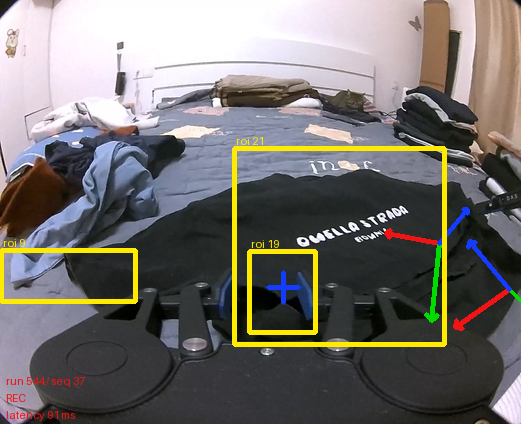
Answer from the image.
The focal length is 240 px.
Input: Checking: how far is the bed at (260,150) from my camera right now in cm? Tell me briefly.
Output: Looks like 66cm.
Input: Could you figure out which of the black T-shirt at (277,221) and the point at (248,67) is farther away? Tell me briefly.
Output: The point at (248,67), it's more distant.
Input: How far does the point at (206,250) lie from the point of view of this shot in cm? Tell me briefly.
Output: Around 29cm.
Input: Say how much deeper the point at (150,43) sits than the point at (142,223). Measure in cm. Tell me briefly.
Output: 102cm farther.
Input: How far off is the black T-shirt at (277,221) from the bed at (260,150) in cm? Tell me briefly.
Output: Looks like 36cm.
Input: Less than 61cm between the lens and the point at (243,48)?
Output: No
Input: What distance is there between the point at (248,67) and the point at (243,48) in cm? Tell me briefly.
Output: It's about 16cm.
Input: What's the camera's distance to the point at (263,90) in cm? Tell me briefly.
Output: Roughly 137cm from the viewpoint.
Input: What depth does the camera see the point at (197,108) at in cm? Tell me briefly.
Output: The point at (197,108) sits about 133cm away.
